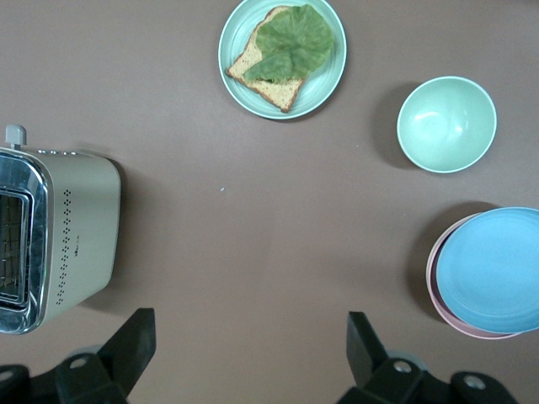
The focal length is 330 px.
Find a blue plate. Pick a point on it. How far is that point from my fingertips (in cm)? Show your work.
Where the fingertips would meet: at (251, 329), depth ≈ 16.4 cm
Blue plate: at (487, 271), depth ≈ 51.2 cm
Forward = object depth - fingertip depth = 51.2 - 16.4 = 34.8 cm
Right of the fingertips ≈ 35.1 cm
Down from the fingertips ≈ 4.2 cm
Distance = √(forward² + right² + down²) = √(34.8² + 35.1² + 4.2²) = 49.6 cm
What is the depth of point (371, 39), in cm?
50.6
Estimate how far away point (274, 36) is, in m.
0.491
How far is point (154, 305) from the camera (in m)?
0.605
